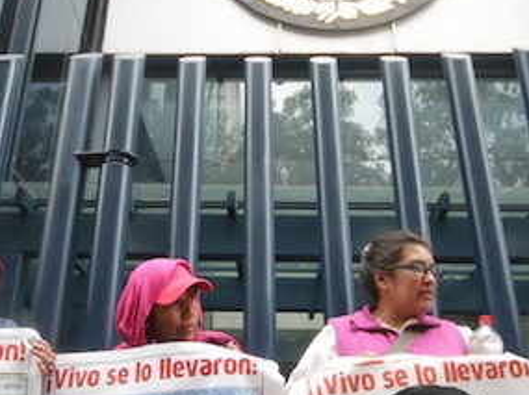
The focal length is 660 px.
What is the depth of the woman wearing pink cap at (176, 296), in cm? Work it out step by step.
Edge pixels: (116, 345), (240, 345)
True size ~ 38.7 cm
Size in the image = 240 - 116 = 124 px
Distance = focal length * true size / size in the image = 660 * 38.7 / 124 = 206.0 cm
